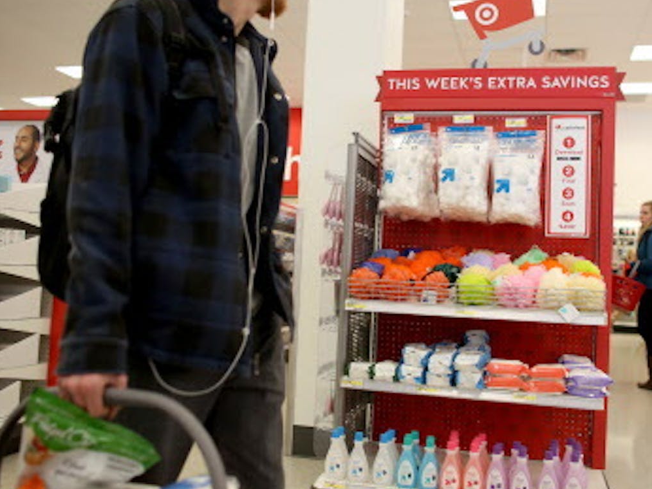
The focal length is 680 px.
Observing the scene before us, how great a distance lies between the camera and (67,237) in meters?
1.30

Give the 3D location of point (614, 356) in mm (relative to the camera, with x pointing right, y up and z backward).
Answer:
(4044, -1563, -9318)

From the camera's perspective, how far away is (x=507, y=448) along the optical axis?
10.6ft

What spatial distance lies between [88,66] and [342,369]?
1985mm

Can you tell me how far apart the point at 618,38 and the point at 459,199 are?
22.0ft

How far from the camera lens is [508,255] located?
314 centimetres

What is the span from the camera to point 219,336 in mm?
1265

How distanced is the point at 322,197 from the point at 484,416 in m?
1.58

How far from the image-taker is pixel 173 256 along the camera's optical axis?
1.23 m

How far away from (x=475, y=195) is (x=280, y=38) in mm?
6772

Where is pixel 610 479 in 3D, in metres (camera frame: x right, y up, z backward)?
(1.60, -1.32, -3.74)

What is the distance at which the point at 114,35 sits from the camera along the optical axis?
3.98ft

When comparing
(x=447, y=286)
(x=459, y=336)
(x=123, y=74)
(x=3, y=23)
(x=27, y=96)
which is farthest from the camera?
(x=27, y=96)

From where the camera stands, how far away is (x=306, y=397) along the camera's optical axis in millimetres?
4026

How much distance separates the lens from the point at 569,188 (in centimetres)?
308

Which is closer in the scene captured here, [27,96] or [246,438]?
[246,438]

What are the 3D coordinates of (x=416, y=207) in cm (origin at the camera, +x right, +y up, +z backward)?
(41, 17, -305)

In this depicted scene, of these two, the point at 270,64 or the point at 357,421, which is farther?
the point at 357,421

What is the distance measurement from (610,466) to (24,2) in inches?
318

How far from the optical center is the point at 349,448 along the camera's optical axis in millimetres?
3205

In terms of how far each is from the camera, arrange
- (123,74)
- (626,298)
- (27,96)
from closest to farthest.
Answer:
(123,74) < (626,298) < (27,96)

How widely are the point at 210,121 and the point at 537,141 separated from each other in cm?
209

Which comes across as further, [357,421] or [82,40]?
[82,40]
